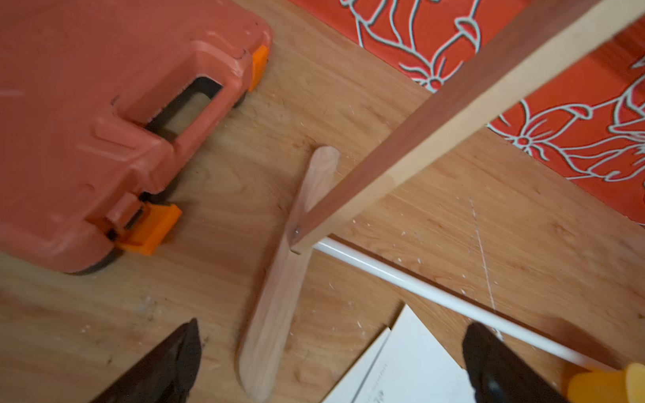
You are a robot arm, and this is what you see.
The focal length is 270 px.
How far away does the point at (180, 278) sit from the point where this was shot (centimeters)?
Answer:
Approx. 20.5 centimeters.
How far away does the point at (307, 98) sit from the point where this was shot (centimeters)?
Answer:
Approx. 34.1 centimeters.
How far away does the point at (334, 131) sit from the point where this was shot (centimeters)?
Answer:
Approx. 33.5 centimeters.
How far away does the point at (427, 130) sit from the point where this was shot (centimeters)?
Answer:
Approx. 11.0 centimeters.
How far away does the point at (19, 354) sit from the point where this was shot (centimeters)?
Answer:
Approx. 16.1 centimeters.
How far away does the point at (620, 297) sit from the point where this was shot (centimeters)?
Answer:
Approx. 42.6 centimeters.
